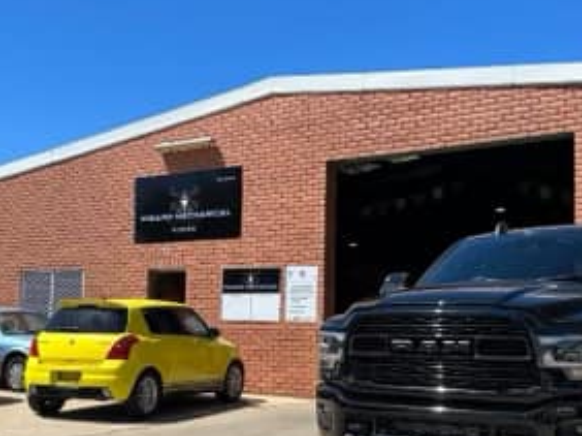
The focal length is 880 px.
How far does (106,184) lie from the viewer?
17.8m

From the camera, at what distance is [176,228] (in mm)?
16479

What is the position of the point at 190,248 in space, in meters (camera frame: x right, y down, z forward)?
(-1.86, 0.58, 16.25)

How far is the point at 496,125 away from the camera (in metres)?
13.1

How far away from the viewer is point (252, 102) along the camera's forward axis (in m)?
15.8

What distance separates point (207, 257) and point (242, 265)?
85 centimetres

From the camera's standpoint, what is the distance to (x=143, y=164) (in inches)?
680

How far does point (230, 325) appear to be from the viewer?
1544 centimetres

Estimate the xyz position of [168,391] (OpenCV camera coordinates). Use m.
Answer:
(-1.71, 2.41, 12.01)

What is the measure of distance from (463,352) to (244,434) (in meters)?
5.73

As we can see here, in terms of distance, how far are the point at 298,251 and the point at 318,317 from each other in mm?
1199

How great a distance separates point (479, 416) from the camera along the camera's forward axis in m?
4.72

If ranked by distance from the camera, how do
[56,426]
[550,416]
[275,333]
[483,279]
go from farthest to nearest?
[275,333] > [56,426] > [483,279] > [550,416]

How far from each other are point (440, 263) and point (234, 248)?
904 centimetres

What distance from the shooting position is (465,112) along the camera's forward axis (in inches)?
529

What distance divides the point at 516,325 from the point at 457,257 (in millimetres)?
2071

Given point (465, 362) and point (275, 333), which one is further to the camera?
point (275, 333)

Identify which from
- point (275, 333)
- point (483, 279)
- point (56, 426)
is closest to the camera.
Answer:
point (483, 279)

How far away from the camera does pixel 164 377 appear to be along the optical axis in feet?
38.9

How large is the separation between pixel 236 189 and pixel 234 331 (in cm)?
254

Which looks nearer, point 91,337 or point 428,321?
point 428,321

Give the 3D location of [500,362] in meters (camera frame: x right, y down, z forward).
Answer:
(1.13, 0.79, 4.80)

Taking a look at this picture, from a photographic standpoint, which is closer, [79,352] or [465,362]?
[465,362]
